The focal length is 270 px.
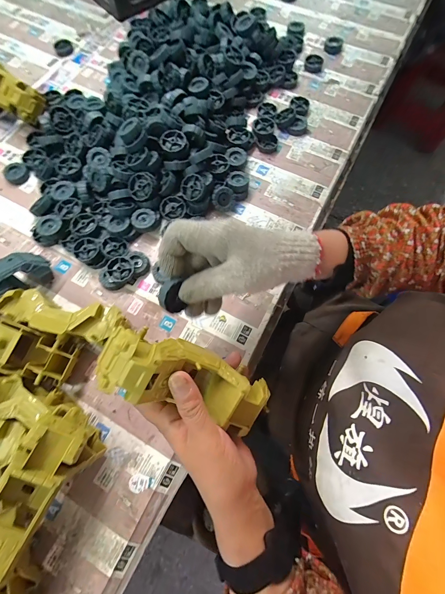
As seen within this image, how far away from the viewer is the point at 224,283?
0.264 meters

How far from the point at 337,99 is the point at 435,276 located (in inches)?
16.37

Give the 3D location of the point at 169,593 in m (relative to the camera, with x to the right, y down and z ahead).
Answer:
(-0.177, 0.985, 0.899)

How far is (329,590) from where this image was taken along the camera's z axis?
0.784 ft

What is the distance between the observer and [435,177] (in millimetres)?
1245

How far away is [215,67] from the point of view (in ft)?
1.640

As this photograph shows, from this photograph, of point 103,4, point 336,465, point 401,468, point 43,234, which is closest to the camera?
point 401,468

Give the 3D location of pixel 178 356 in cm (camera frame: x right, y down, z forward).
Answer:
(-3.9, 5.3, 23.8)

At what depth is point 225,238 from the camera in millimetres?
258

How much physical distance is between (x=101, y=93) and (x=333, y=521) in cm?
74.6

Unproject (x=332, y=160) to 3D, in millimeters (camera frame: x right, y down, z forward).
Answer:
(199, -246, 489)

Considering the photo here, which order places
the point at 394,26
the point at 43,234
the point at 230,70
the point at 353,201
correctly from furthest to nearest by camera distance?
the point at 353,201, the point at 394,26, the point at 230,70, the point at 43,234

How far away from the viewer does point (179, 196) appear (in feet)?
1.427

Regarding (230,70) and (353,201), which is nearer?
(230,70)

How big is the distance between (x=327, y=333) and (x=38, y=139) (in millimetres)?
599

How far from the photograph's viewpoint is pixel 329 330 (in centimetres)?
42.7

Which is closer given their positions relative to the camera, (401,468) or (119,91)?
(401,468)

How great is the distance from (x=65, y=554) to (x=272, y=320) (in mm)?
379

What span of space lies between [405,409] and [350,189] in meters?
1.207

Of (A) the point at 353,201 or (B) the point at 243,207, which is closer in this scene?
(B) the point at 243,207

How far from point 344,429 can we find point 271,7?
2.682 ft

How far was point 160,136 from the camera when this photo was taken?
1.437 ft

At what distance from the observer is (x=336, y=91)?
1.724 feet
